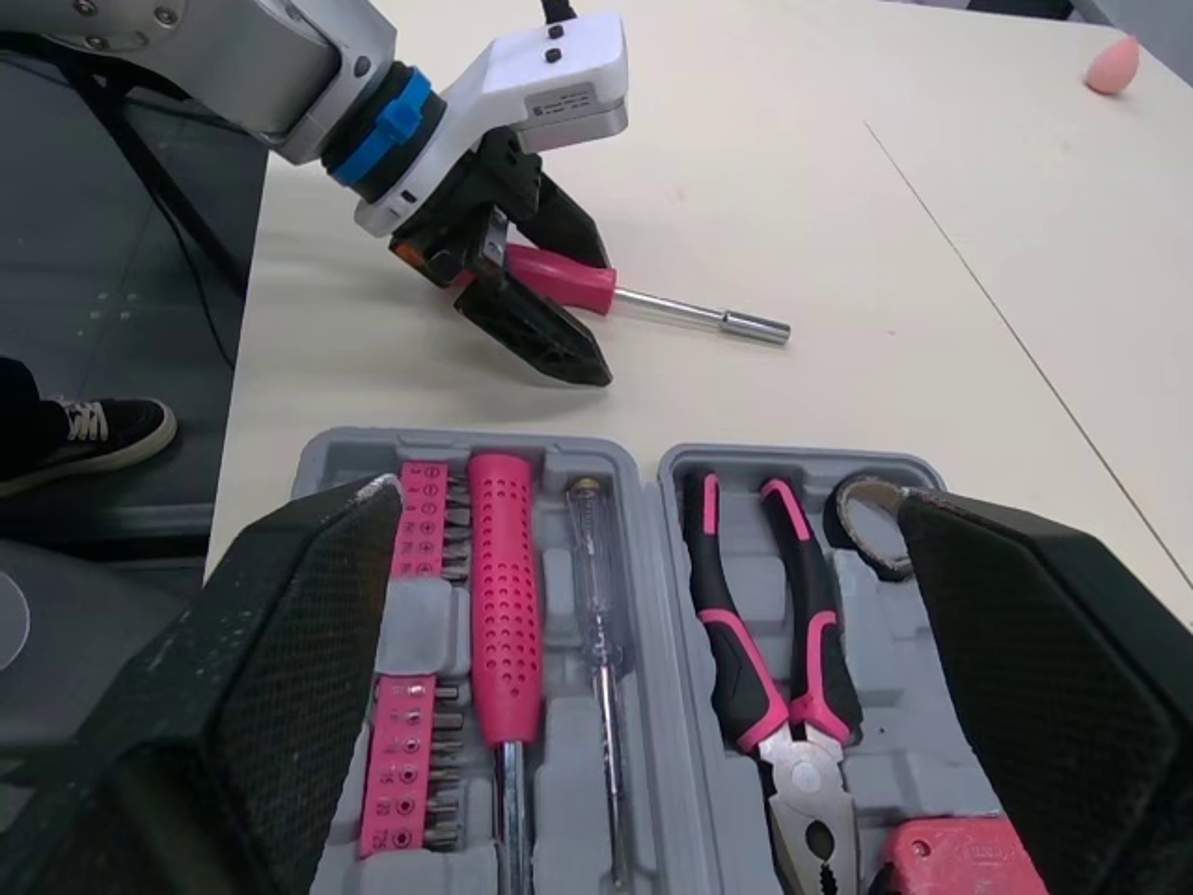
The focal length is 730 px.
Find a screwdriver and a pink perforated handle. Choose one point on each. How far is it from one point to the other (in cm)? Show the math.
Screwdriver: pixel (573, 284), depth ≈ 33.7 cm
Pink perforated handle: pixel (507, 642), depth ≈ 22.4 cm
Offset in the image plane ≈ 13.7 cm
Depth offset = 33.7 - 22.4 = 11.3 cm
Distance = sqrt(offset in the image plane^2 + depth offset^2) = sqrt(13.7^2 + 11.3^2) = 17.8 cm
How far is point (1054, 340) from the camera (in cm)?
40.3
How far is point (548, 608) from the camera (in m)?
0.24
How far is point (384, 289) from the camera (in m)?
0.33
